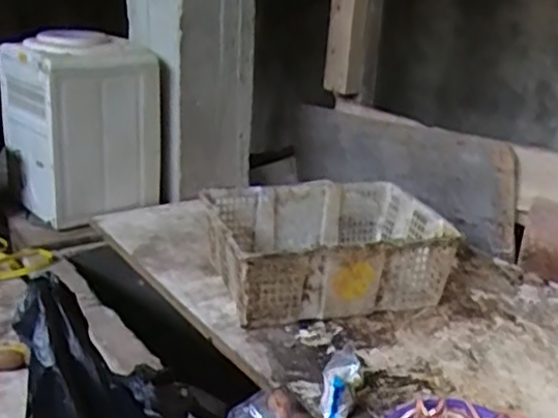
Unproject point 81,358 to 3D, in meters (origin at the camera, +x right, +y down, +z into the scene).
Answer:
(-0.246, 0.186, 0.844)

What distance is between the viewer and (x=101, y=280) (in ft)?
5.598

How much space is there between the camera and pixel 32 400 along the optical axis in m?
0.806

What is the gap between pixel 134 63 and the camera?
5.993 feet

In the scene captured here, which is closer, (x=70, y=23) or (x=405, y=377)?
(x=405, y=377)

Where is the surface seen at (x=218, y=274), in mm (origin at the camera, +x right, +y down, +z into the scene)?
(-129, 142, 1461)

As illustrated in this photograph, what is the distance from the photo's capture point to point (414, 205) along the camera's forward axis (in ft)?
5.028

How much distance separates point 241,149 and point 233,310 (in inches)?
31.49

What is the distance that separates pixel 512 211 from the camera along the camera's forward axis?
5.338ft

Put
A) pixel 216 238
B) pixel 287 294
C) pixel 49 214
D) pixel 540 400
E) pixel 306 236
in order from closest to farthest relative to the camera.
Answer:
pixel 540 400
pixel 287 294
pixel 216 238
pixel 306 236
pixel 49 214

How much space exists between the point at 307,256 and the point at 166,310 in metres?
0.581

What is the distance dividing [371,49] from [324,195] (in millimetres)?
714

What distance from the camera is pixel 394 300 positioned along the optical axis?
1.352m

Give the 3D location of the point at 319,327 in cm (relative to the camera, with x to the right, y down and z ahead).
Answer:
(7.7, 22.5, 128.8)

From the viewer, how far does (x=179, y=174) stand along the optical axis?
1954mm

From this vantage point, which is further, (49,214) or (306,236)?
(49,214)

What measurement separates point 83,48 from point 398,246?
0.977 m

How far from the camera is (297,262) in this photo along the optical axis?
1.241 metres

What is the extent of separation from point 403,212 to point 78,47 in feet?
3.011

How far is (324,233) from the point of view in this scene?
1.587m

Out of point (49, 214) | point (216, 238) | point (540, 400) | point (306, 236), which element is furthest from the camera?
point (49, 214)

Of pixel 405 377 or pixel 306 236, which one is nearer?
pixel 405 377

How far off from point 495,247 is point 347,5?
2.784 feet
